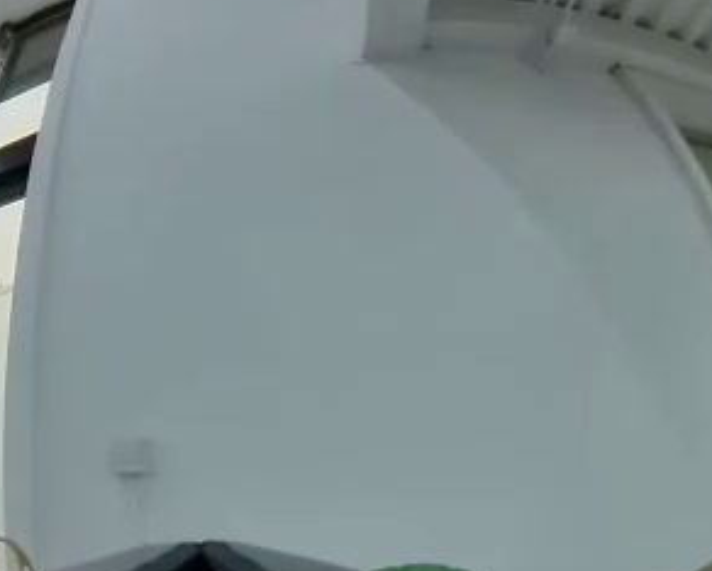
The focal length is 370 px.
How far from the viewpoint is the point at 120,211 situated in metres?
0.892

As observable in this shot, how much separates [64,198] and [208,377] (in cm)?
75.4

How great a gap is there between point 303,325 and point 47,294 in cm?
70.8

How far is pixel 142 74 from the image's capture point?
1150 mm

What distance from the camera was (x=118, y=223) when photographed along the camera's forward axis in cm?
87.5

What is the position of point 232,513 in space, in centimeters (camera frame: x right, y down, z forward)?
(-22.6, 47.2, 63.9)

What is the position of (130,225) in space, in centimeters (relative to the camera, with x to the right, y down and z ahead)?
(-59.2, -18.7, 87.6)

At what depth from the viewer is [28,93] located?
158.7cm

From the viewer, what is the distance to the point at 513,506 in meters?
0.751

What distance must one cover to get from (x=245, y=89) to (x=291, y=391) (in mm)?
973

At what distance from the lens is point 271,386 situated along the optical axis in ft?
2.503

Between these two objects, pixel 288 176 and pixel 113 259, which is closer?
pixel 113 259

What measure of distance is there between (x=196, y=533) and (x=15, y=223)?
1606mm

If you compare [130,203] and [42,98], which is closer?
[130,203]

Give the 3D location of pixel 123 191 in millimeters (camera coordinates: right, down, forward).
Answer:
(-643, -303, 920)

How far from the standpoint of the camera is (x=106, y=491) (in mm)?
593

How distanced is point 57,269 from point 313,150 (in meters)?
0.802

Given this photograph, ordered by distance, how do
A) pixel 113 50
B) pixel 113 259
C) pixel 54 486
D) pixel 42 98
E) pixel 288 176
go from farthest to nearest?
pixel 42 98, pixel 113 50, pixel 288 176, pixel 113 259, pixel 54 486

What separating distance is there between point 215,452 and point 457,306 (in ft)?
2.114

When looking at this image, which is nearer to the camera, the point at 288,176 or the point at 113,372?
the point at 113,372

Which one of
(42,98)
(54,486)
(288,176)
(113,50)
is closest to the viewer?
(54,486)

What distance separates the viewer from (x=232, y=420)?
718 mm

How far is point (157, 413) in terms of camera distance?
0.691m
